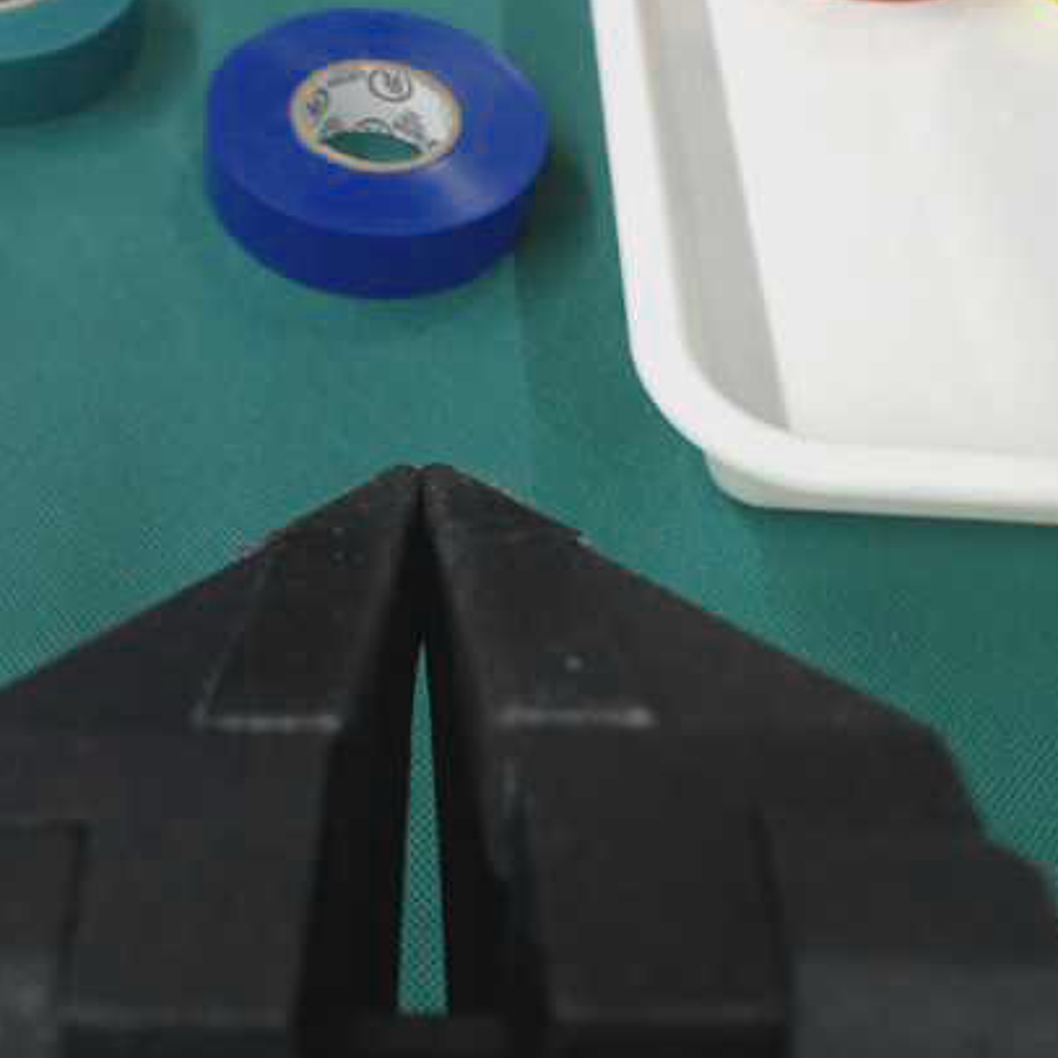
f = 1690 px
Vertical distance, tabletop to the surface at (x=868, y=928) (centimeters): 19.8
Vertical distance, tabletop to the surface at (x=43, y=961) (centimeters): 19.5
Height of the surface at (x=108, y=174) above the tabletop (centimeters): 0.0
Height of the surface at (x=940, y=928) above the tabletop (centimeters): 19.8
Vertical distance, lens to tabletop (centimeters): 25.1
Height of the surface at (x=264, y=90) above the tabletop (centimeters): 1.8
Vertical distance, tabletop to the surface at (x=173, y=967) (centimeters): 19.6
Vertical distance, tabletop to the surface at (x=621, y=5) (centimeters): 4.0
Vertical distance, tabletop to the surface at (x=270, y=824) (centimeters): 19.4
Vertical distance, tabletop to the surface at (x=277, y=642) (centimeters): 18.1
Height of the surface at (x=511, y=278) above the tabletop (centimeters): 0.0
